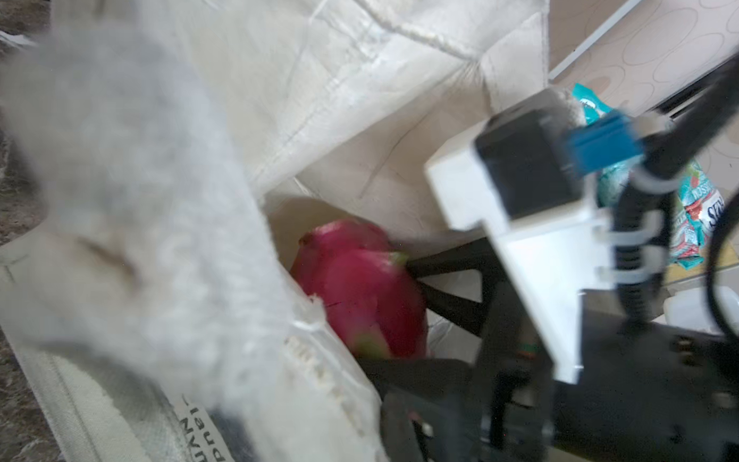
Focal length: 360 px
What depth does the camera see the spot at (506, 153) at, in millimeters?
around 102 mm

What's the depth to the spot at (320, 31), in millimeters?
around 94 mm

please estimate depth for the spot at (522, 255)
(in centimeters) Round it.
around 11 cm

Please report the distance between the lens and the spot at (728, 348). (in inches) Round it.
around 5 in

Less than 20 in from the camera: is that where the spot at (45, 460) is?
yes

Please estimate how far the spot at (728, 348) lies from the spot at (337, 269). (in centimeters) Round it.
around 16 cm

